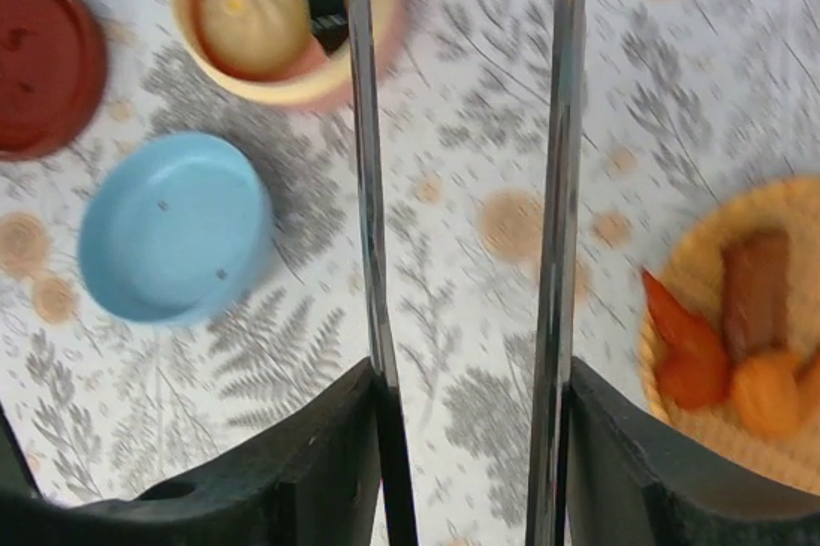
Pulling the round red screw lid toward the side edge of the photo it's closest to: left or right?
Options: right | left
left
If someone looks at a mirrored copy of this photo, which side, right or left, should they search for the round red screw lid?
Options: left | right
right
